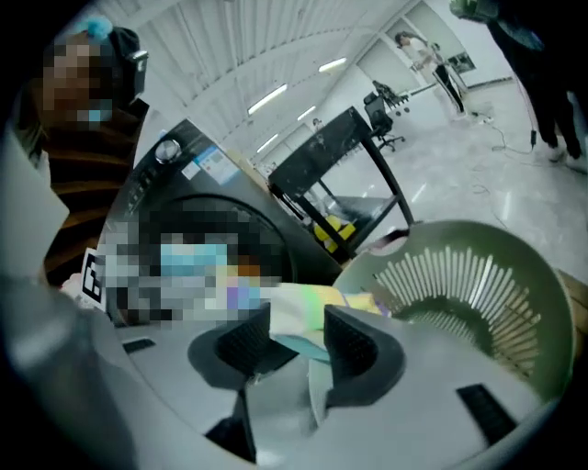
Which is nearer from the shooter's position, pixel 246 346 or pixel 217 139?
pixel 246 346

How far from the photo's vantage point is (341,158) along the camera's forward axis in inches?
20.04

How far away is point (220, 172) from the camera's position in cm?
29.8

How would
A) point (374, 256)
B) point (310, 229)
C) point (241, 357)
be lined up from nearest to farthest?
point (241, 357), point (374, 256), point (310, 229)

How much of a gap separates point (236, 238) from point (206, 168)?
193 mm

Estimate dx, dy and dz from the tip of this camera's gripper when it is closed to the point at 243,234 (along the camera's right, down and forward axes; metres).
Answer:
(-0.136, -0.058, 0.243)

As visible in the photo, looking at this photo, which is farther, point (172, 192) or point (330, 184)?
point (330, 184)

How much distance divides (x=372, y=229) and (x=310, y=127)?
18.205ft

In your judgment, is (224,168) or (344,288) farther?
(224,168)

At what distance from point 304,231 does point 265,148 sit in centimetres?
536.4

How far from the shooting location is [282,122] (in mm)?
4045

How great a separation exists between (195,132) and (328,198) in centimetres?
129.3

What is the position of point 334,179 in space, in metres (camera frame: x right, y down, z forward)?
(0.906, -1.378, 3.137)

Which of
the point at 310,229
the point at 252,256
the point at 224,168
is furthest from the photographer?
the point at 310,229

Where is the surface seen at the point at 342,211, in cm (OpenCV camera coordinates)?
(32.8, -18.2, 97.5)

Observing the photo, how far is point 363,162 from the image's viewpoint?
99.81 inches

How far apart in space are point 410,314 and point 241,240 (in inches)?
20.74

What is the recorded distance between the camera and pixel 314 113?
406.8 centimetres

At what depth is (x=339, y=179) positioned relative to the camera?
291.0 centimetres

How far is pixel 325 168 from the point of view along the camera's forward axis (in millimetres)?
510

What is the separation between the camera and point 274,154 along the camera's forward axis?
4.720m

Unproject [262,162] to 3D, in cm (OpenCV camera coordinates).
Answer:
(-127.3, -272.1, 461.1)

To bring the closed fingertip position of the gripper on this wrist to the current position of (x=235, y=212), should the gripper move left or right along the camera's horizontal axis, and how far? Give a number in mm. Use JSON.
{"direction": "left", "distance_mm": 150}

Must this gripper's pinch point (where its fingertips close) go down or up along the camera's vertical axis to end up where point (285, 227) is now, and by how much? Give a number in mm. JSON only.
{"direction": "up", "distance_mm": 79}

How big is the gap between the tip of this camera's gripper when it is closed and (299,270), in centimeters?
31.3

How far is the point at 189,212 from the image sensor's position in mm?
294

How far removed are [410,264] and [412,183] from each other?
1403 mm
